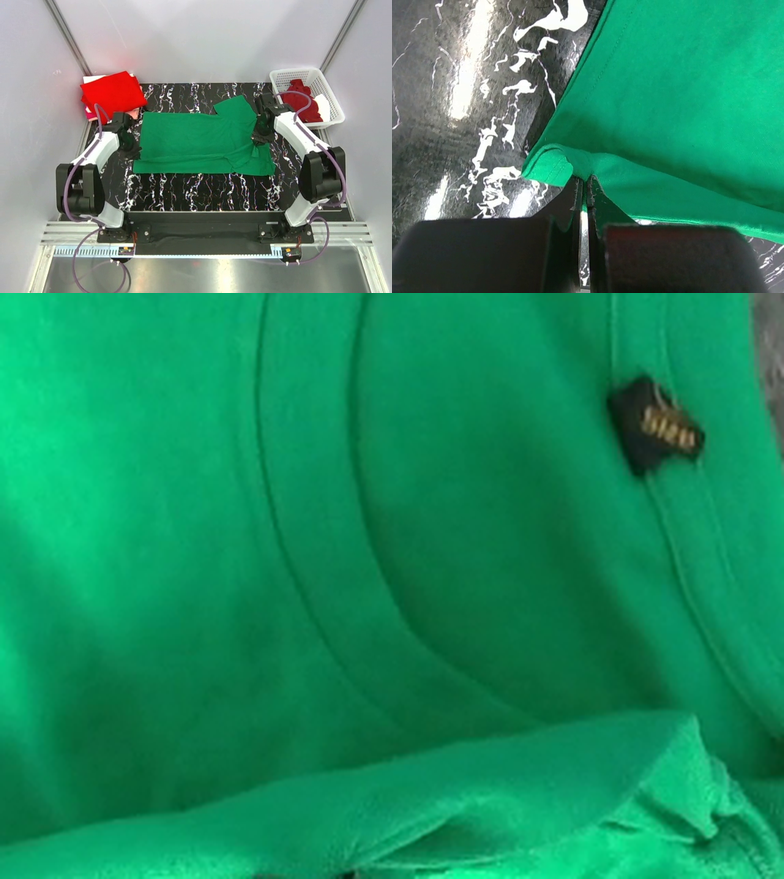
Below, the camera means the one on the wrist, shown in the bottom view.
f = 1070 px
Where along the depth axis is the small dark label at column 657, row 421, counting from the camera? Use inches. 7.8 in
Estimate the camera's range to the collar at column 304, row 504. Use inches. 8.6 in
How wide is the small dark label at column 657, row 421 where the fingers would close on it? Use inches. 0.5 in
